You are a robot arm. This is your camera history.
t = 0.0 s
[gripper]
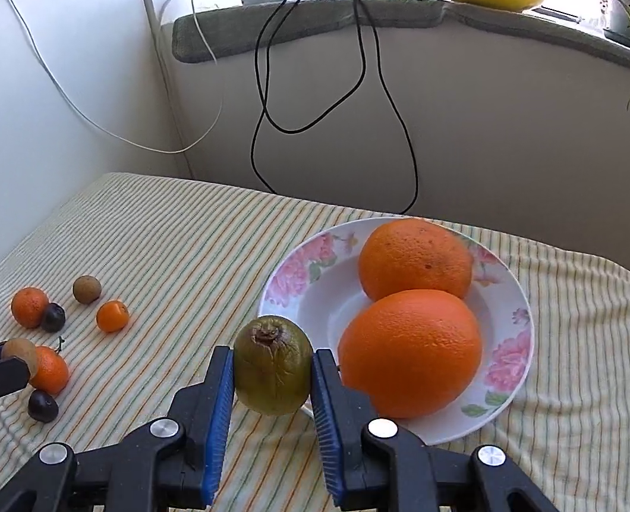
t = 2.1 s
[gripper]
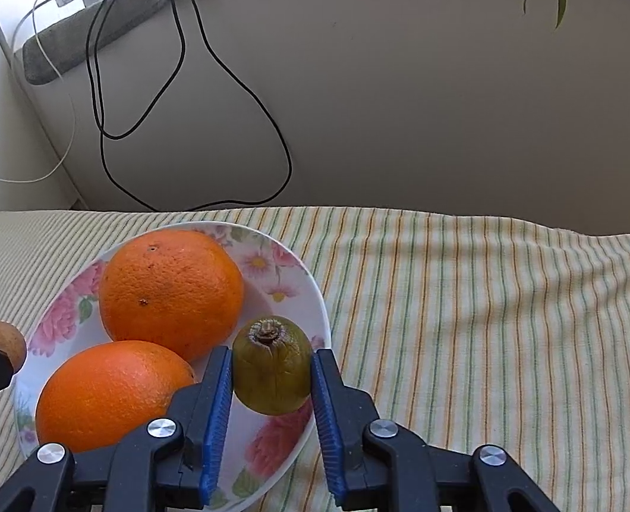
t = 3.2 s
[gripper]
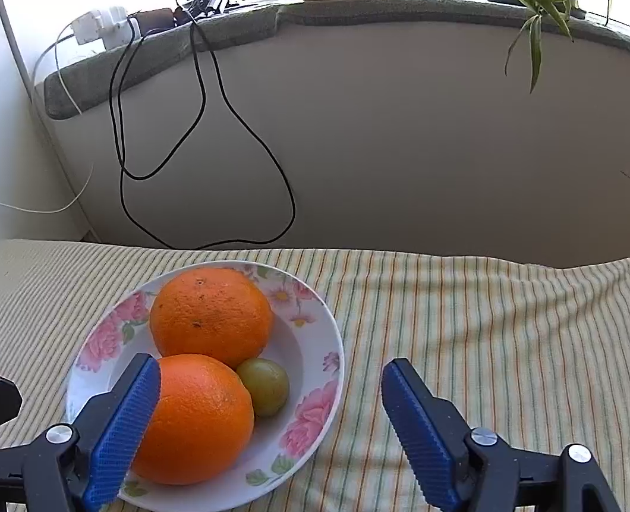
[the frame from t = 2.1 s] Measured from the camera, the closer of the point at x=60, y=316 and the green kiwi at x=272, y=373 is the green kiwi at x=272, y=373.
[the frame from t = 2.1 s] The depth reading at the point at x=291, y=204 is 498 mm.
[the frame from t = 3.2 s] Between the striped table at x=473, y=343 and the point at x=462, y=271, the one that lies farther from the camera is the point at x=462, y=271.
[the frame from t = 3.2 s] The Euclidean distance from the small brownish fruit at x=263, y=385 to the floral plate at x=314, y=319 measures 54 mm.
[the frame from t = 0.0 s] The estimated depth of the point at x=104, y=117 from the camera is 462 mm.
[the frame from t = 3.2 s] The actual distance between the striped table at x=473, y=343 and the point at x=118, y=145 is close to 514 mm.
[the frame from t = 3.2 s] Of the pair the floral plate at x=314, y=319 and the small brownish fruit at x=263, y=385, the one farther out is the floral plate.
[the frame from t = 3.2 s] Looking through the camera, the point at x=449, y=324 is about 233 mm away.
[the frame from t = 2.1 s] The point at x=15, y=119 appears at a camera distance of 418 mm.
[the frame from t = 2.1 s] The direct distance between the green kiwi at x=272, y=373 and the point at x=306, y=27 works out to 340 mm.
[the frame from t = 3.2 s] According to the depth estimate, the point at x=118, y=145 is 470 mm from the camera.
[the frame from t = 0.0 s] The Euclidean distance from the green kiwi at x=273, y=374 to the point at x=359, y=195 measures 484 mm.
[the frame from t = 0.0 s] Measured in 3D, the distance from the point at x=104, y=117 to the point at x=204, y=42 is 191 mm.
